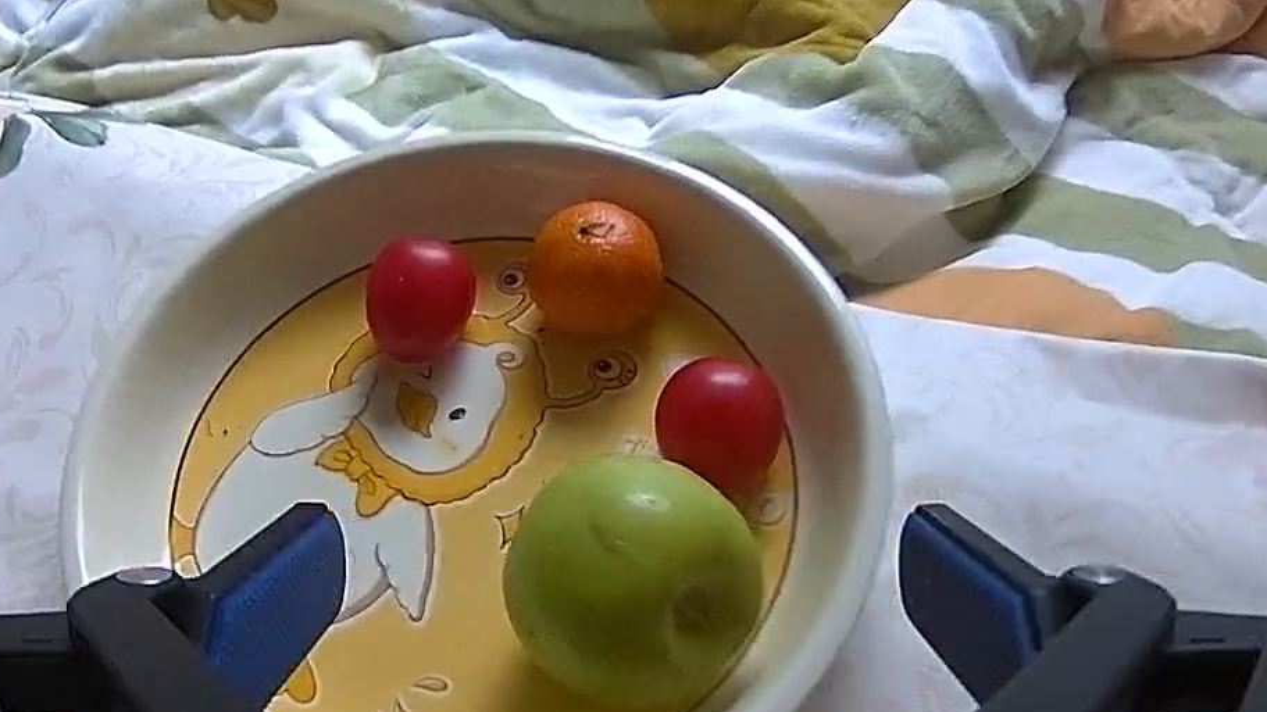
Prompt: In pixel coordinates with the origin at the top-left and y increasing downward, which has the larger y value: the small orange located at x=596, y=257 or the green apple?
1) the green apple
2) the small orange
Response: 1) the green apple

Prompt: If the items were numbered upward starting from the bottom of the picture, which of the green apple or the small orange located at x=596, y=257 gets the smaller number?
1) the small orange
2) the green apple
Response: 2) the green apple

